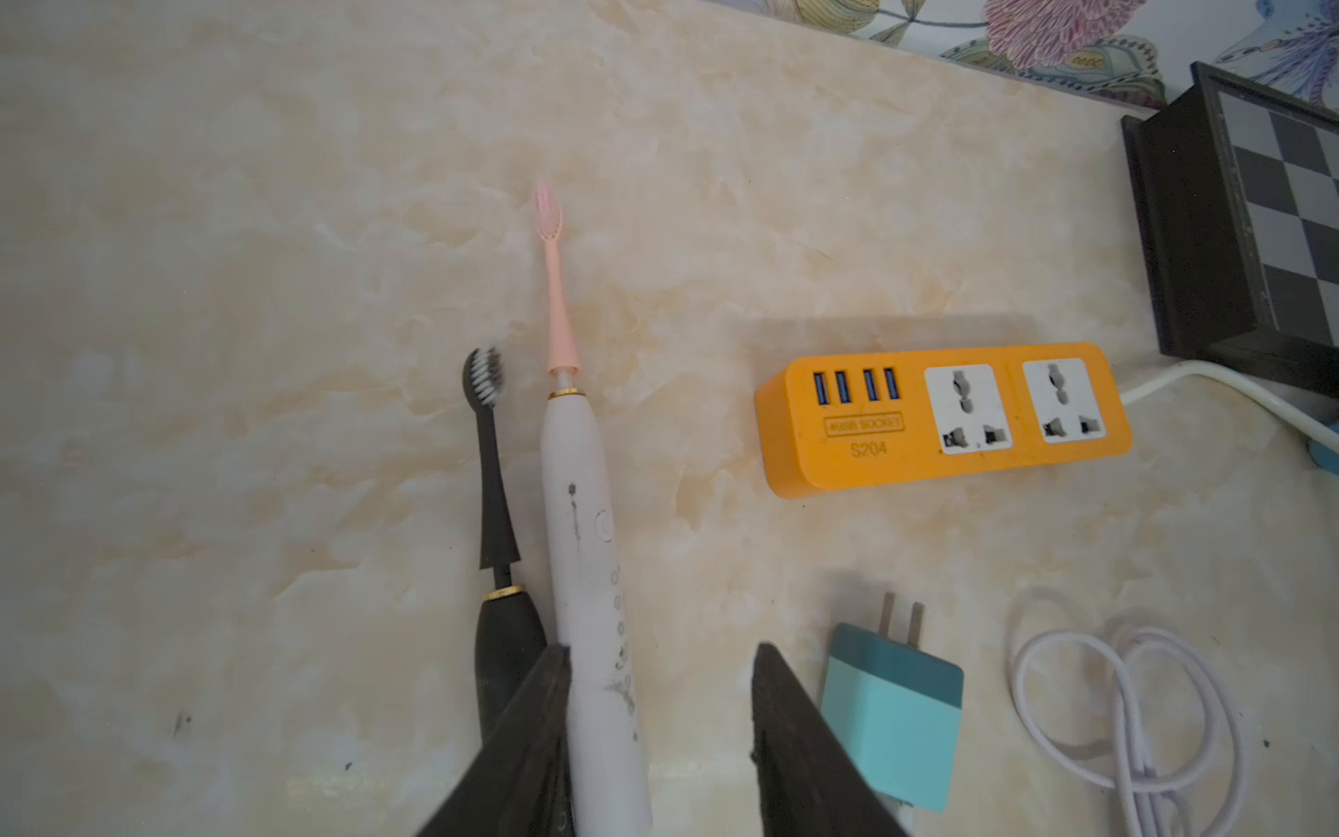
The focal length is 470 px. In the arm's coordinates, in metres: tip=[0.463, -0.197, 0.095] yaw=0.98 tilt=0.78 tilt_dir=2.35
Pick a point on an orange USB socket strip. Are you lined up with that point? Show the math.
Orange USB socket strip: pixel (890, 416)
Where the gripper would land if it went straight down: (626, 631)
Offset right in the picture ≈ 0.098 m
Offset up in the picture ≈ 0.071 m
Picture right, in the arm's axes = (cos(yaw), sin(yaw)) = (cos(0.98), sin(0.98)) = (0.557, 0.830)
Picture up, in the arm's axes = (-sin(yaw), cos(yaw)) = (-0.830, 0.557)
Move = offset right * picture right + offset up * picture up = 0.098 * (0.557, 0.830) + 0.071 * (-0.830, 0.557) = (-0.004, 0.121) m
Goal = tip + move = (0.463, -0.197) + (-0.004, 0.121) = (0.459, -0.076) m
Length of the move = sqrt((-0.004)^2 + 0.121^2) = 0.121 m
Lined up (within 0.02 m)? 0.121 >= 0.02, so no
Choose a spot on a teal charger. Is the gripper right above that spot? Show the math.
Teal charger: pixel (890, 690)
Where the gripper would land if it went straight down: (626, 631)
Offset right in the picture ≈ 0.088 m
Offset up in the picture ≈ -0.018 m
Picture right, in the arm's axes = (cos(yaw), sin(yaw)) = (cos(0.98), sin(0.98)) = (0.557, 0.830)
Picture up, in the arm's axes = (-sin(yaw), cos(yaw)) = (-0.830, 0.557)
Move = offset right * picture right + offset up * picture up = 0.088 * (0.557, 0.830) + (-0.018) * (-0.830, 0.557) = (0.064, 0.063) m
Goal = tip + move = (0.463, -0.197) + (0.064, 0.063) = (0.527, -0.134) m
Length of the move = sqrt(0.064^2 + 0.063^2) = 0.090 m
Lined up (within 0.02 m)? 0.090 >= 0.02, so no
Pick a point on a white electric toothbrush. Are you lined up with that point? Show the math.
White electric toothbrush: pixel (611, 792)
Where the gripper would land if it went straight down: (626, 631)
Offset right in the picture ≈ -0.003 m
Offset up in the picture ≈ -0.040 m
Picture right, in the arm's axes = (cos(yaw), sin(yaw)) = (cos(0.98), sin(0.98)) = (0.557, 0.830)
Picture up, in the arm's axes = (-sin(yaw), cos(yaw)) = (-0.830, 0.557)
Move = offset right * picture right + offset up * picture up = -0.003 * (0.557, 0.830) + (-0.040) * (-0.830, 0.557) = (0.032, -0.025) m
Goal = tip + move = (0.463, -0.197) + (0.032, -0.025) = (0.495, -0.222) m
Length of the move = sqrt(0.032^2 + (-0.025)^2) = 0.041 m
Lined up (within 0.02 m)? 0.041 >= 0.02, so no
